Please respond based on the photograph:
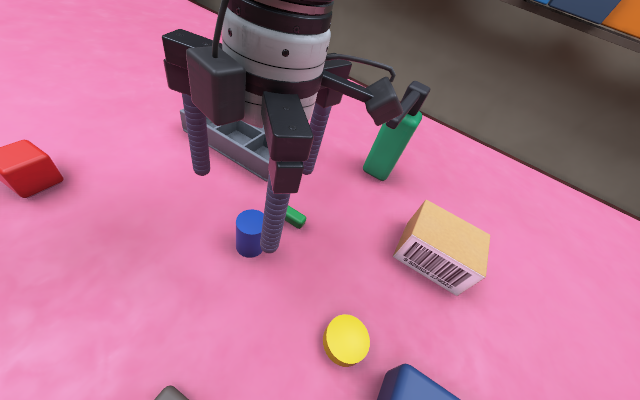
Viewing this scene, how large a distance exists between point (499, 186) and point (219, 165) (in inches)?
22.22

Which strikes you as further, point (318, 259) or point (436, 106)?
point (436, 106)

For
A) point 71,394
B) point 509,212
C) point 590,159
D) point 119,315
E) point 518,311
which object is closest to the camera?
point 71,394

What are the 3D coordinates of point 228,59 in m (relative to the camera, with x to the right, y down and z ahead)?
(-0.054, -0.082, 0.158)

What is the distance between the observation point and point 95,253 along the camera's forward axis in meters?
0.297

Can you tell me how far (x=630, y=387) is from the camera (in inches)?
13.36

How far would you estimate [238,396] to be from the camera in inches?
9.62

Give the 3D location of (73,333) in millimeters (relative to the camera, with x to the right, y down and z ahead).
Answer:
(-226, 123, 247)

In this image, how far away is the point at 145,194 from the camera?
1.185ft

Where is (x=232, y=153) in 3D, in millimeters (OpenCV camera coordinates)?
(-139, -74, 426)

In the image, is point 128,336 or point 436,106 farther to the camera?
point 436,106

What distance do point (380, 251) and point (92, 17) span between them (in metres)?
0.864

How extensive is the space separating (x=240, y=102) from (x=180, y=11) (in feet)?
2.912

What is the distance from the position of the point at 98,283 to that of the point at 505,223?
615mm

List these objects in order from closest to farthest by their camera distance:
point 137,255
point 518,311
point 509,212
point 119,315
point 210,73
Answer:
1. point 210,73
2. point 119,315
3. point 137,255
4. point 518,311
5. point 509,212

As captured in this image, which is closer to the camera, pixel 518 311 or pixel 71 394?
pixel 71 394

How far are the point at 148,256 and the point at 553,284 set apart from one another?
1.907 ft

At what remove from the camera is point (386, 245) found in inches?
15.71

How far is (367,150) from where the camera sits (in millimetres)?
550

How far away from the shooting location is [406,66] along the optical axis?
7.926ft

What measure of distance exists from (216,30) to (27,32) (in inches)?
28.20

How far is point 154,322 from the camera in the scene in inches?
10.52

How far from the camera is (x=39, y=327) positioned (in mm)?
244
